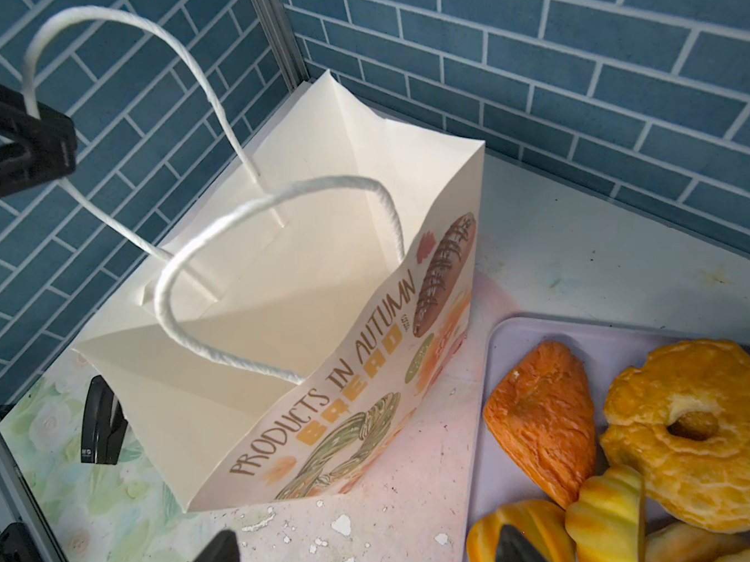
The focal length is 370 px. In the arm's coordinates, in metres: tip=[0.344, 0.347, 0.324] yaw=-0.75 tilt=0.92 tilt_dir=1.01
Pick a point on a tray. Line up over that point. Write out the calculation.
Tray: pixel (612, 348)
Spot straight below the gripper: (430, 525)
Offset right in the picture ≈ 0.197 m
Offset up in the picture ≈ 0.152 m
Picture right, in the arm's axes = (cos(yaw), sin(yaw)) = (cos(-0.75), sin(-0.75)) = (0.732, -0.682)
Picture up, in the arm's axes = (-sin(yaw), cos(yaw)) = (0.682, 0.732)
Move = offset right * picture right + offset up * picture up = 0.197 * (0.732, -0.682) + 0.152 * (0.682, 0.732) = (0.248, -0.023) m
Goal = tip + move = (0.344, 0.347) + (0.248, -0.023) = (0.592, 0.324) m
Length of the move = sqrt(0.248^2 + (-0.023)^2) = 0.249 m
Lined up before the move (within 0.02 m)? 0.249 >= 0.02, so no
